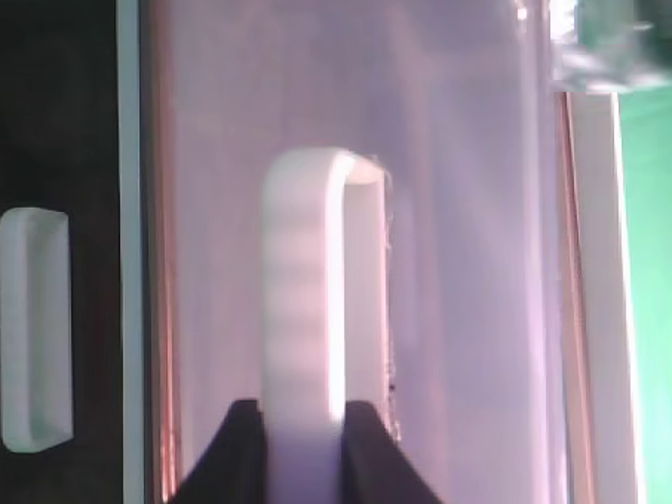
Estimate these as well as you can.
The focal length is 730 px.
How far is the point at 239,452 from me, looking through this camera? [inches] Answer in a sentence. The point at 239,452 sits about 3.7 inches away.
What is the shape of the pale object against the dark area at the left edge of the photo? Elongated with rounded corners
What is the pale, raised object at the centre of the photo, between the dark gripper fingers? A handle
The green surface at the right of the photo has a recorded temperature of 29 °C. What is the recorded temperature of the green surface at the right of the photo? The recorded temperature of the green surface is 29 °C.
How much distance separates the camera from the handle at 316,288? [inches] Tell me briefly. Around 4.0 inches.
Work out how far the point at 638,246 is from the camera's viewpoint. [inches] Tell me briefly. About 17.4 inches.
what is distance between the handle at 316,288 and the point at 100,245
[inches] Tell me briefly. Close to 8.9 inches.
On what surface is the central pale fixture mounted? A translucent pinkish drawer front
